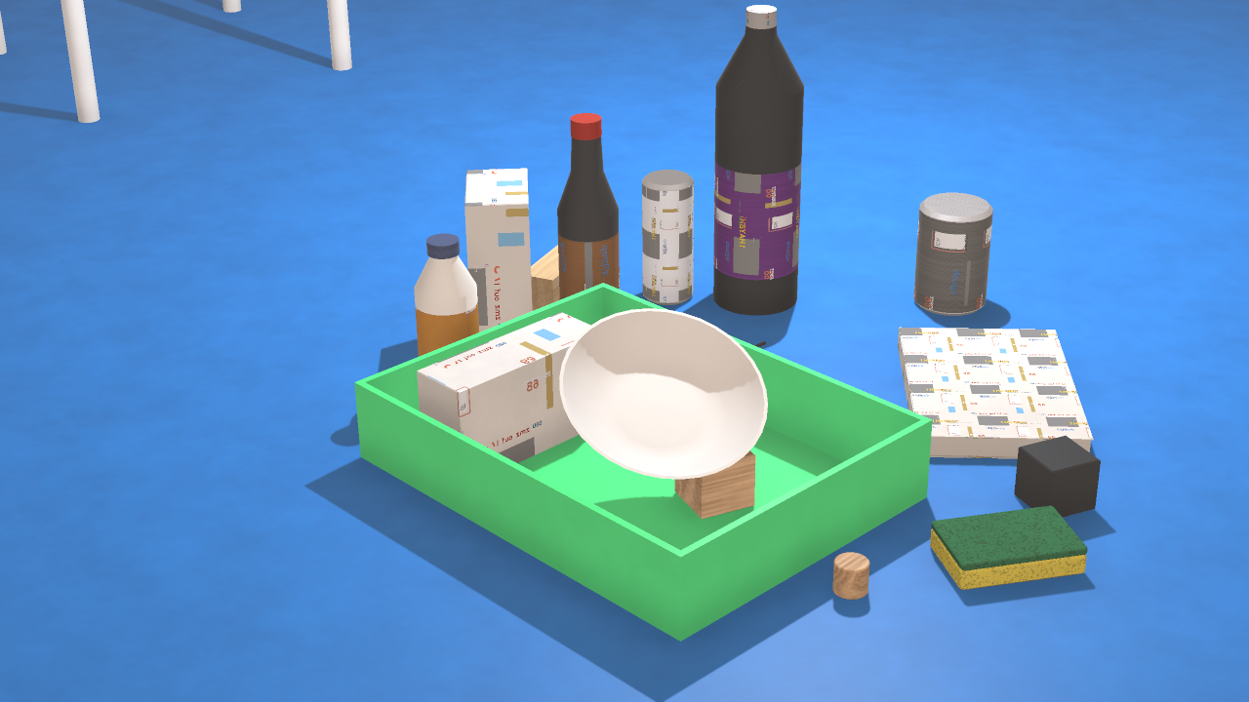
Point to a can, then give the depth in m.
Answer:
(952, 253), 1.876 m

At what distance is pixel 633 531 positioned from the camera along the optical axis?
139.8 cm

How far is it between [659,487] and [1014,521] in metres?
0.30

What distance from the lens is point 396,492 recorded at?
160.1cm

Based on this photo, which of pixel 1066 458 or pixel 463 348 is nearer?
pixel 1066 458

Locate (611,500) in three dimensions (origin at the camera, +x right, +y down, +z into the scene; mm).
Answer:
(-11, 127, 1580)

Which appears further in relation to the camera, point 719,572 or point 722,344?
point 722,344

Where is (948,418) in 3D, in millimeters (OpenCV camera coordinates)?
(291, 61, 1666)

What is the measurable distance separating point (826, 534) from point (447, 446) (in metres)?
0.32

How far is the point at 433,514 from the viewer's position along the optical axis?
1569 mm

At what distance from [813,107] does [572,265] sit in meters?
0.80

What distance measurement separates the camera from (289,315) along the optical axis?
6.330 feet

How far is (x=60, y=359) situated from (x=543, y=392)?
53.2 centimetres

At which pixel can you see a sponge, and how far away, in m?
(1008, 547), 1.466 m

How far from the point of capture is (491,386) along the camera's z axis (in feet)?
5.20

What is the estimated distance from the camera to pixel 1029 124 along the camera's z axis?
2437mm

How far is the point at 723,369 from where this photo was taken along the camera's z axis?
5.226ft

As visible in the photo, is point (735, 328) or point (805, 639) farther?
point (735, 328)

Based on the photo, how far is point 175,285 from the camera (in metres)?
2.00
